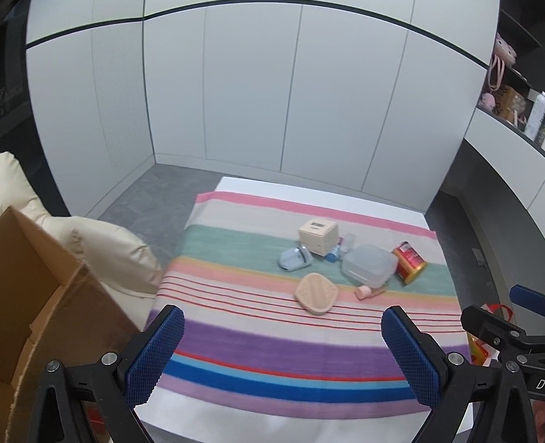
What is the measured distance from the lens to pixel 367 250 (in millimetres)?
394

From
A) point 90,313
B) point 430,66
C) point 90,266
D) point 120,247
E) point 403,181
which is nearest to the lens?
point 90,313

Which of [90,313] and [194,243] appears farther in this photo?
[194,243]

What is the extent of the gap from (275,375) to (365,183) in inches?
45.80

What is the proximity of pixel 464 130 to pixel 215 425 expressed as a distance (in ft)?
4.591

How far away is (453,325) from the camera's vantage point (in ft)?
1.027

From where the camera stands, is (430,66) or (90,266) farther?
(430,66)

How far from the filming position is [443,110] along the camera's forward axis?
2.684ft

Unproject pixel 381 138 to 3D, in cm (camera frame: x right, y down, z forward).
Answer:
(53.0, -41.9, 103.3)

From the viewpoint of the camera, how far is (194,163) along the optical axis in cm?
142.8

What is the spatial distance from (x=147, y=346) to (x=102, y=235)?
0.352 m

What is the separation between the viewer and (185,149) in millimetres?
1377

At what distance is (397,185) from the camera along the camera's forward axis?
3.823 feet

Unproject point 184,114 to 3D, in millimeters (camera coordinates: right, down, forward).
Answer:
(-515, -630, 1213)

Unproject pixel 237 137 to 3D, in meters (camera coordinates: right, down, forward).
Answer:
(-0.196, -0.464, 1.245)

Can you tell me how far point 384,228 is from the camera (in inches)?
19.36

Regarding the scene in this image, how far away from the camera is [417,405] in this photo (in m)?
0.217

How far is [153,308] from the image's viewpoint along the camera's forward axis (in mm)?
316

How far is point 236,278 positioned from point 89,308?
0.234m

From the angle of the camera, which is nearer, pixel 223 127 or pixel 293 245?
pixel 293 245

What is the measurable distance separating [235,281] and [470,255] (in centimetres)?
148.7

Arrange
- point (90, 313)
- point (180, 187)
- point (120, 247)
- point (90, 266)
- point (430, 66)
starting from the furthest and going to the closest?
point (180, 187) → point (430, 66) → point (90, 266) → point (120, 247) → point (90, 313)

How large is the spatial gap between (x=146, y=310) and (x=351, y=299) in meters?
0.354
